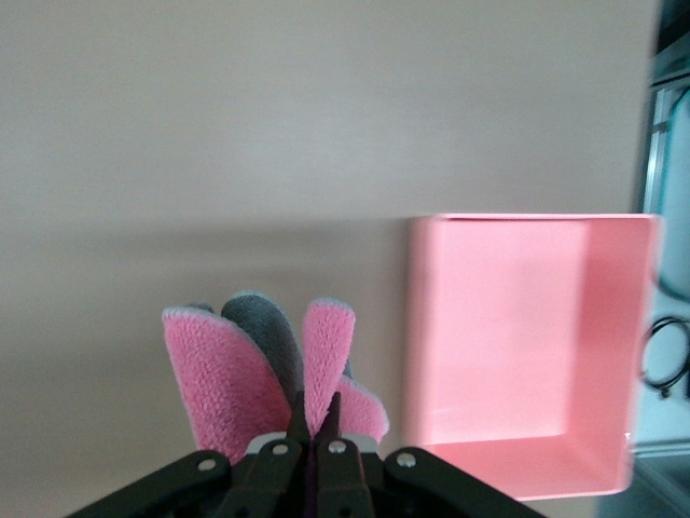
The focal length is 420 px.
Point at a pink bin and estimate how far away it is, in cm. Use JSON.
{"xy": [528, 302], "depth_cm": 52.9}
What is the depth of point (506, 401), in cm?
54.8
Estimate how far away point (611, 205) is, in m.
0.524
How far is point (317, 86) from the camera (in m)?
0.461
